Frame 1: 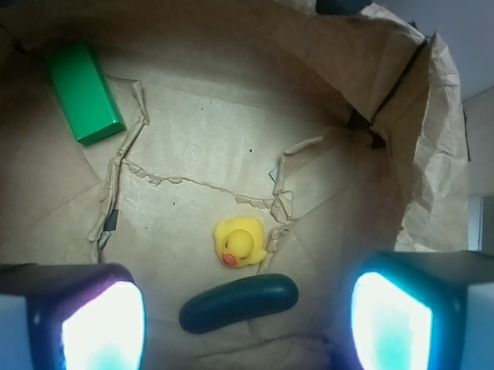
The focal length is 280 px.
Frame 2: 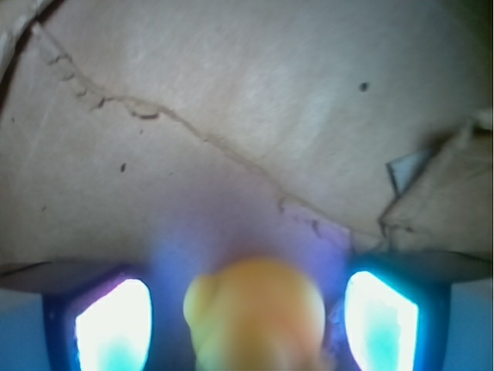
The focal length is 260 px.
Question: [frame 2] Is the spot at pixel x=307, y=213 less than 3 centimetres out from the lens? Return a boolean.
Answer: False

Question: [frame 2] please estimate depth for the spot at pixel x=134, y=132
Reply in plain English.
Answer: Its depth is about 6.3 centimetres.

